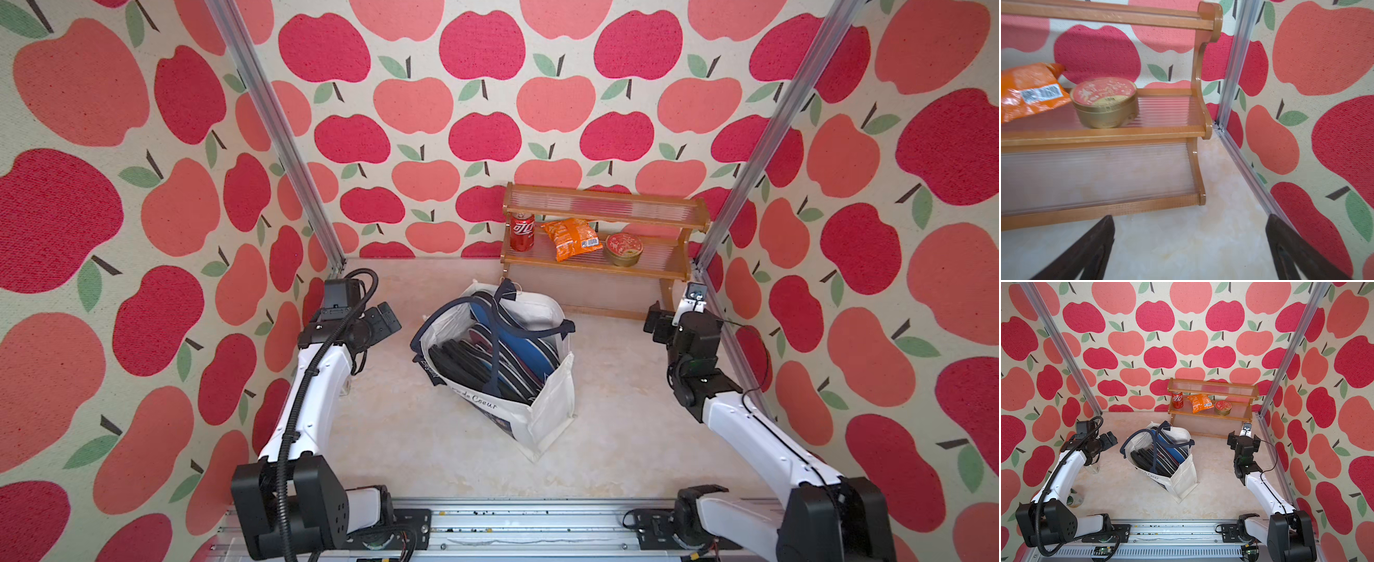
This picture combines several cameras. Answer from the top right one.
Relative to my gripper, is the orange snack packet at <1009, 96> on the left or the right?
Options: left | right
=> left
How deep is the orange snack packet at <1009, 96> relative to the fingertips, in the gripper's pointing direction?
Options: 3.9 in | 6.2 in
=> 6.2 in
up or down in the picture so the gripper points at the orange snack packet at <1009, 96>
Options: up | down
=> up
